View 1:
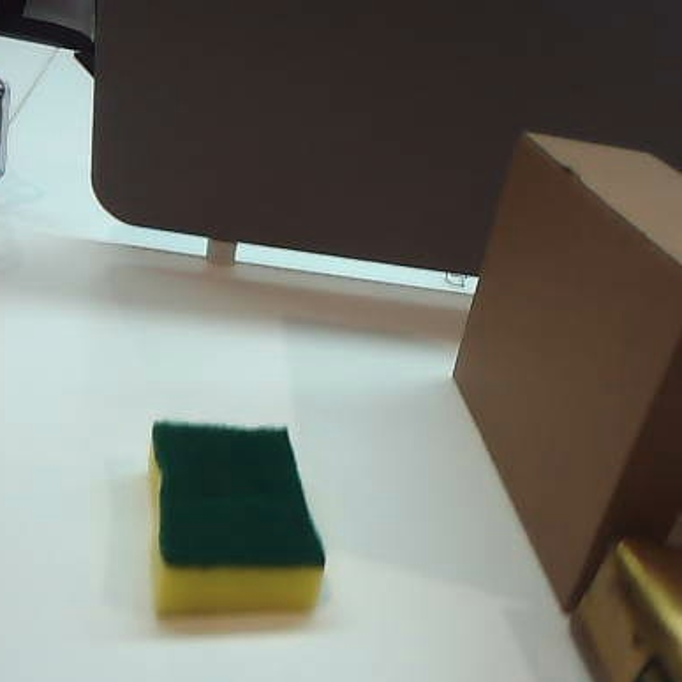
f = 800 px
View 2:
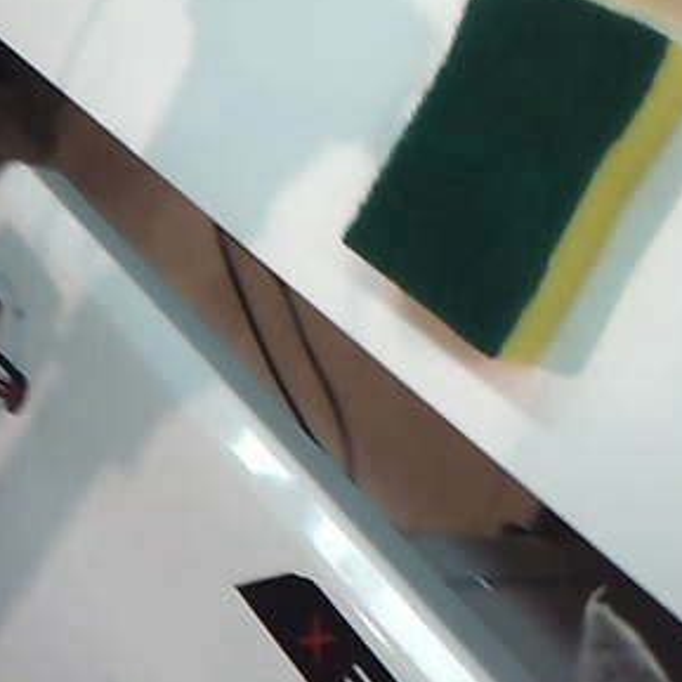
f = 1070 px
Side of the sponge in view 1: left.
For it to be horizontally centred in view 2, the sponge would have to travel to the left.
